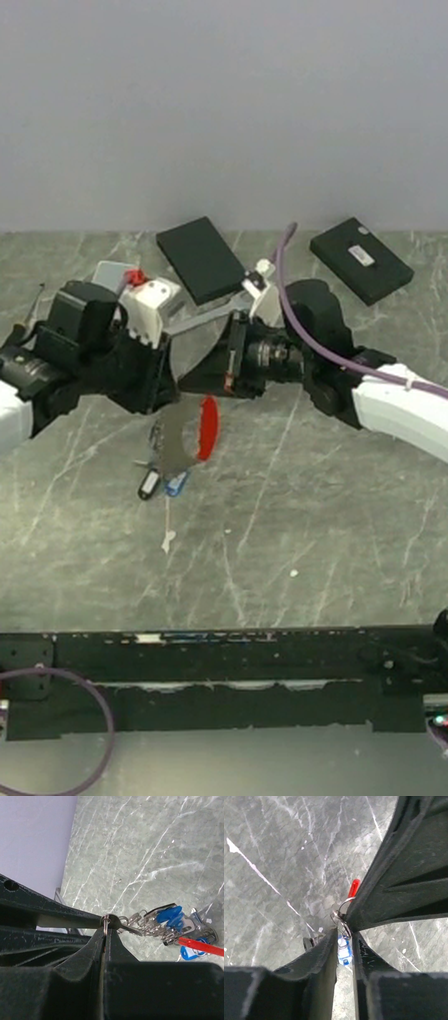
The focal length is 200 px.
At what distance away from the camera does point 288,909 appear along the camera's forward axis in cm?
29.4

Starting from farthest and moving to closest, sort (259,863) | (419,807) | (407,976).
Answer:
1. (259,863)
2. (419,807)
3. (407,976)

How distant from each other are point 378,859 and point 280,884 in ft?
0.67

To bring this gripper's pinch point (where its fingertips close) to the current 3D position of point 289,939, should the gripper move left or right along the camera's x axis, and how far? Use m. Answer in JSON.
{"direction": "left", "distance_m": 0.072}

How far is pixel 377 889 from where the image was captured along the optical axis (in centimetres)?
11.8

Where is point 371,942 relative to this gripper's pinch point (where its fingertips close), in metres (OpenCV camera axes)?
(0.050, 0.036, 0.166)

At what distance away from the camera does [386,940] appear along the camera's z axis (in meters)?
0.32

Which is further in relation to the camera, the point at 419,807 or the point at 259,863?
the point at 259,863

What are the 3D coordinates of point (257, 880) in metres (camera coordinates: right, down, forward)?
(-0.108, -0.038, 0.287)

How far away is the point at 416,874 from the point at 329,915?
0.20 m

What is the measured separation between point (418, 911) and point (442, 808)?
5.8 centimetres

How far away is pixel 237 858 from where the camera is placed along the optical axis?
28.4 cm

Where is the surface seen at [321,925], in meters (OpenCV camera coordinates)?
(-0.020, 0.025, 0.302)

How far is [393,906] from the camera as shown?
0.12 meters

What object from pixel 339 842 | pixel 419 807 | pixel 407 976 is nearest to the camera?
pixel 407 976

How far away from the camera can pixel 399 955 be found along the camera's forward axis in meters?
0.32

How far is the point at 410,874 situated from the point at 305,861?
213mm

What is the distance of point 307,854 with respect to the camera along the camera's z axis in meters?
0.30

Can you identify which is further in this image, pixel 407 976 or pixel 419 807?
pixel 419 807

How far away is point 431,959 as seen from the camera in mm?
334

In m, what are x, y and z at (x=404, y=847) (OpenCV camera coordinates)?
(0.037, -0.032, 0.105)

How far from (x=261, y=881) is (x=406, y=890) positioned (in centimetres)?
22.6

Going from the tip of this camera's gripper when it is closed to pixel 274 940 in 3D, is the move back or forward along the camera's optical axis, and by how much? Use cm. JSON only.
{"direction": "forward", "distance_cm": 14.1}

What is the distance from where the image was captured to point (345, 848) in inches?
12.24

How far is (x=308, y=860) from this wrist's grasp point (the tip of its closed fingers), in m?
0.18

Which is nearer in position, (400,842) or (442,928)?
(400,842)

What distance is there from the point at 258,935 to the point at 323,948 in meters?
0.21
